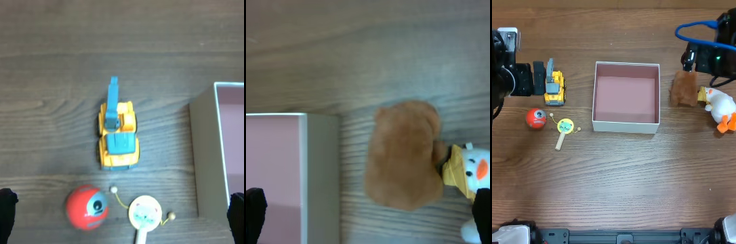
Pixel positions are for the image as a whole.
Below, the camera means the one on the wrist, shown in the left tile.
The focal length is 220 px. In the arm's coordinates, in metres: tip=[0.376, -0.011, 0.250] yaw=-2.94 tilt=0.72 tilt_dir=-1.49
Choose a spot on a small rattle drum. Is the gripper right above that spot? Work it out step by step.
Small rattle drum: pixel (143, 214)
Spot straight below the gripper: (103, 186)
Error right in the picture ≈ 0.061 m
Error up in the picture ≈ -0.040 m
Picture right, in the arm's axes = (cos(yaw), sin(yaw)) = (cos(-2.94), sin(-2.94)) = (-0.980, -0.200)
Picture up, in the arm's axes = (-sin(yaw), cos(yaw)) = (0.200, -0.980)
Move = error right * picture right + error up * picture up = 0.061 * (-0.980, -0.200) + (-0.040) * (0.200, -0.980) = (-0.068, 0.027) m
Target = tip + move = (0.376, -0.011) + (-0.068, 0.027) = (0.308, 0.016) m
Distance to move = sqrt((-0.068)^2 + 0.027^2) = 0.073 m
Lined up (within 0.02 m)? 0.073 >= 0.02, so no
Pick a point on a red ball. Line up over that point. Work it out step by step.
Red ball: pixel (86, 207)
Spot straight below the gripper: (103, 186)
Error right in the picture ≈ -0.024 m
Error up in the picture ≈ -0.026 m
Picture right, in the arm's axes = (cos(yaw), sin(yaw)) = (cos(-2.94), sin(-2.94)) = (-0.980, -0.200)
Picture up, in the arm's axes = (-sin(yaw), cos(yaw)) = (0.200, -0.980)
Move = error right * picture right + error up * picture up = -0.024 * (-0.980, -0.200) + (-0.026) * (0.200, -0.980) = (0.018, 0.030) m
Target = tip + move = (0.376, -0.011) + (0.018, 0.030) = (0.394, 0.019) m
Distance to move = sqrt(0.018^2 + 0.030^2) = 0.035 m
Already lined up (within 0.02 m)? 0.035 >= 0.02, so no
